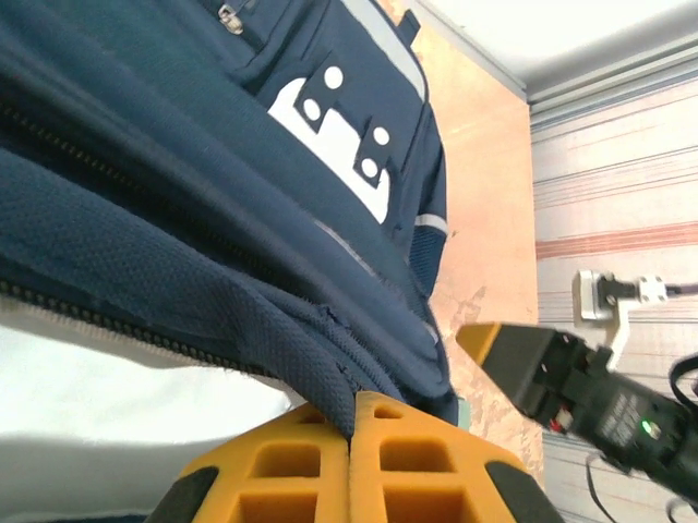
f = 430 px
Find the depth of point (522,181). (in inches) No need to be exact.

25 in

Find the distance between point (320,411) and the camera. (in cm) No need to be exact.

7 cm

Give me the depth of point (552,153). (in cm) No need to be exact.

72 cm

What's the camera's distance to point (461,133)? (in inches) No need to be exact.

21 in

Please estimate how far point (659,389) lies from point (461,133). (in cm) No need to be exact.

44 cm

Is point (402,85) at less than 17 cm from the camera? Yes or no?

no

